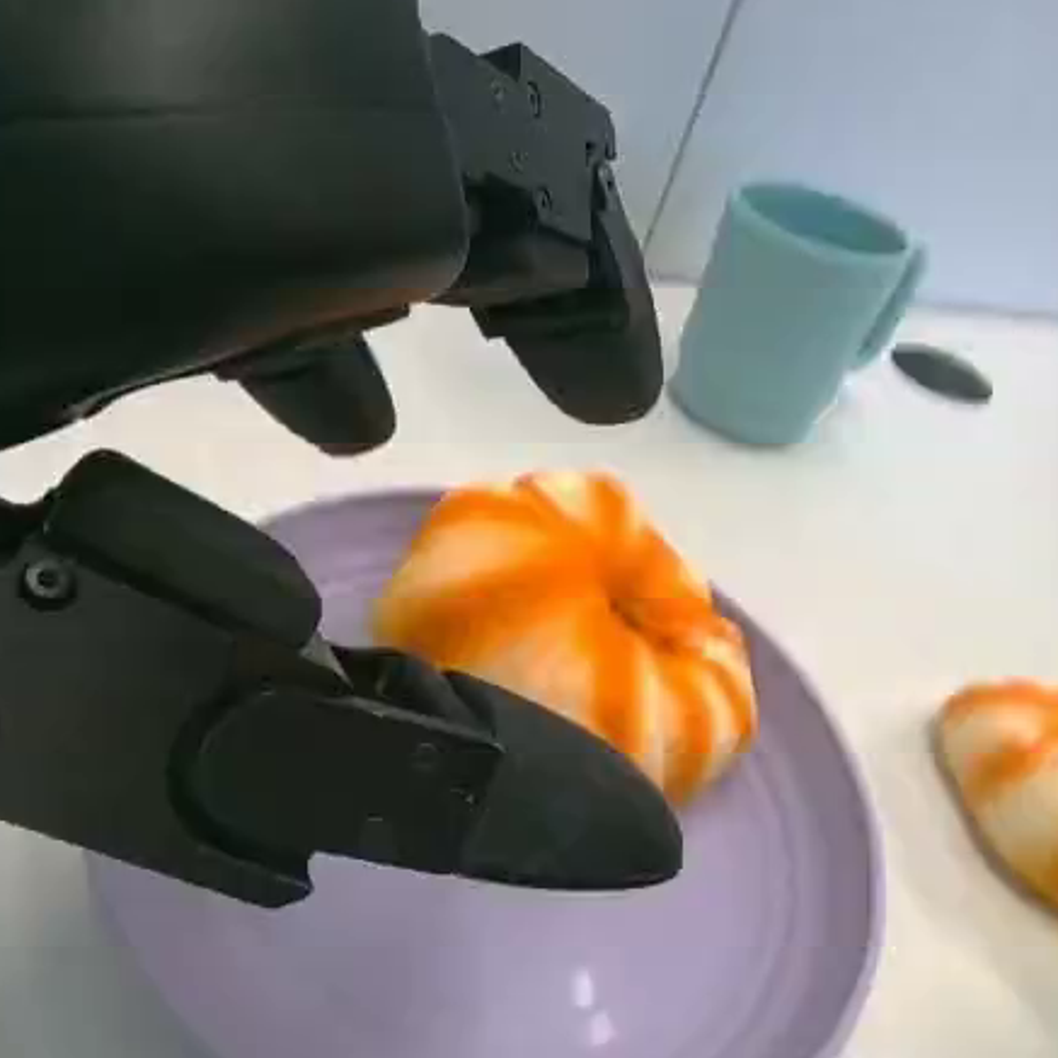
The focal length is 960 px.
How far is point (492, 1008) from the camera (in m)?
0.217
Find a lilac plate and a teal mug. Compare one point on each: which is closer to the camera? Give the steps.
Lilac plate: pixel (761, 957), depth: about 23.6 cm
Teal mug: pixel (800, 315), depth: about 37.7 cm
Depths: 23.6 < 37.7
Closer: lilac plate
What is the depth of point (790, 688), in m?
0.288
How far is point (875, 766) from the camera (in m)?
0.303
